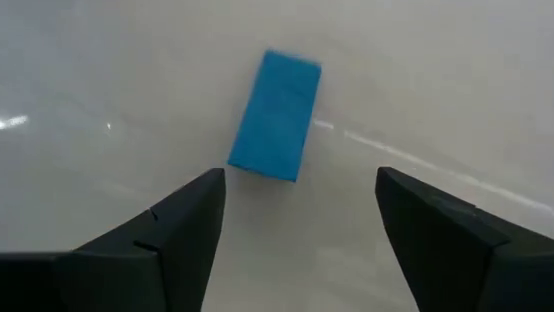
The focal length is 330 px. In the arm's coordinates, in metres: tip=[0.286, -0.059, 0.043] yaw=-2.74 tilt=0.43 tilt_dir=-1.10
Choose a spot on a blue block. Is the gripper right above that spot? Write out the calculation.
Blue block: pixel (274, 126)
Spot straight below the gripper: (302, 172)
Gap right in the picture: about -0.013 m
Gap up in the picture: about 0.022 m
Picture right, in the arm's axes = (cos(yaw), sin(yaw)) = (cos(-2.74), sin(-2.74)) = (-0.920, -0.391)
Picture up, in the arm's axes = (-sin(yaw), cos(yaw)) = (0.391, -0.920)
Move = gap right * picture right + gap up * picture up = -0.013 * (-0.920, -0.391) + 0.022 * (0.391, -0.920) = (0.021, -0.015) m
Target = tip + move = (0.286, -0.059) + (0.021, -0.015) = (0.307, -0.074) m
Length of the move = sqrt(0.021^2 + (-0.015)^2) = 0.026 m
Lined up (within 0.02 m)? 0.026 >= 0.02, so no
